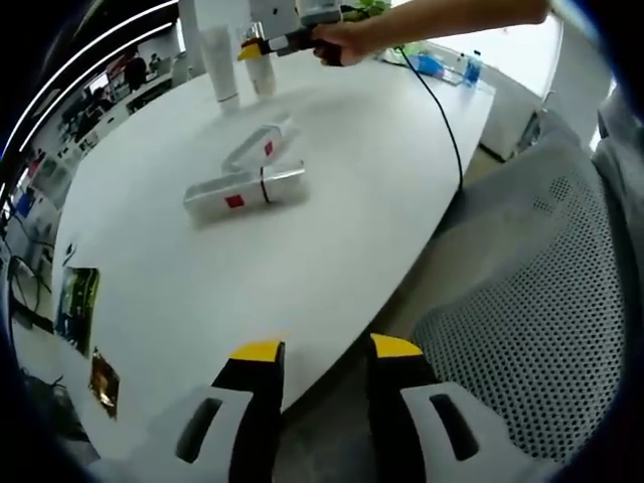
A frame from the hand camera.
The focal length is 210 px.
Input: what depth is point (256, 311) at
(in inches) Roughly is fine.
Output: 6
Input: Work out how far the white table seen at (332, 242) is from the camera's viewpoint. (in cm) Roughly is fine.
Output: 18
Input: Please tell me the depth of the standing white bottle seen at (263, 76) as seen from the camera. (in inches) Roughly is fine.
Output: 11
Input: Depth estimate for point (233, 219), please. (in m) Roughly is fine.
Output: 0.19
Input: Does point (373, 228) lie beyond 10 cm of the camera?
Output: Yes.
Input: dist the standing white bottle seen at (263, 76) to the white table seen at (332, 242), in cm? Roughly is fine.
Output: 34
